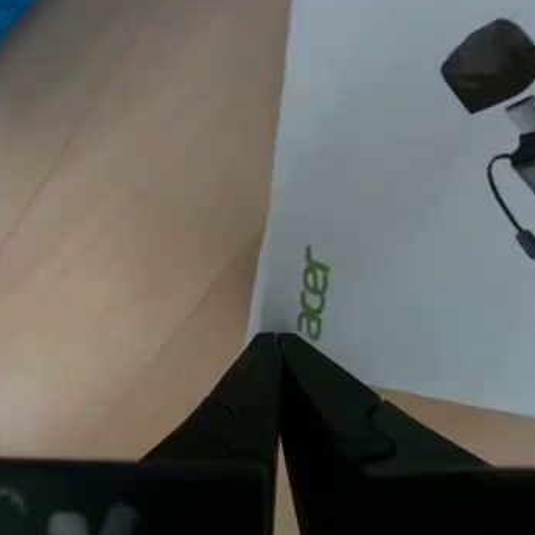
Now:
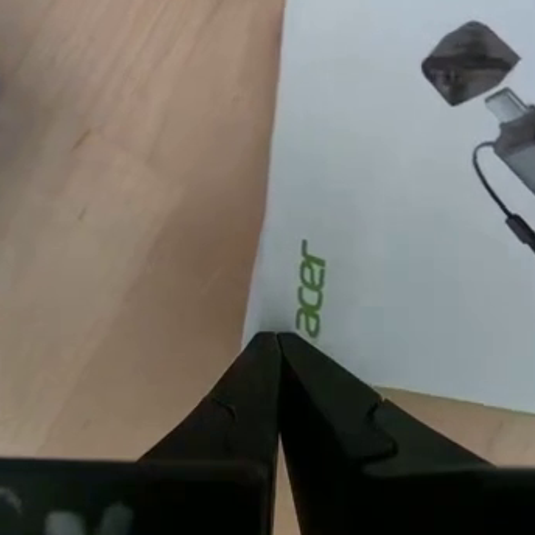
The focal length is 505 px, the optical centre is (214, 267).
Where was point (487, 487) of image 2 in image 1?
on the gripper
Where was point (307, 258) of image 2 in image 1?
moved
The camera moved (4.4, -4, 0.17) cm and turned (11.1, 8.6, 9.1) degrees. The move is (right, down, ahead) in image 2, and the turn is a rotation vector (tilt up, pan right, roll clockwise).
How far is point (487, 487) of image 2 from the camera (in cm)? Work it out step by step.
Match in image 1: it moves with the camera, so can't triangulate
Depth ≈ 3.4 cm
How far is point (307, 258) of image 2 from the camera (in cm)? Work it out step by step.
Match in image 1: it moved, so can't triangulate
Depth ≈ 10.3 cm
